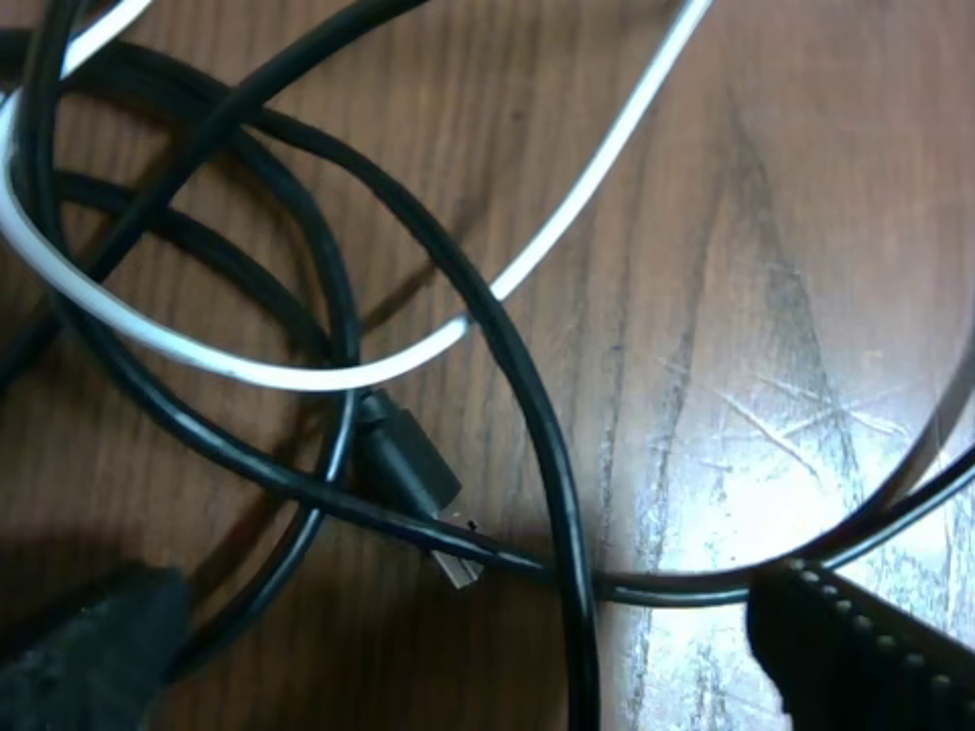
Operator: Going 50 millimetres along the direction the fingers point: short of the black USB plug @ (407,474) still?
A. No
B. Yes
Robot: A
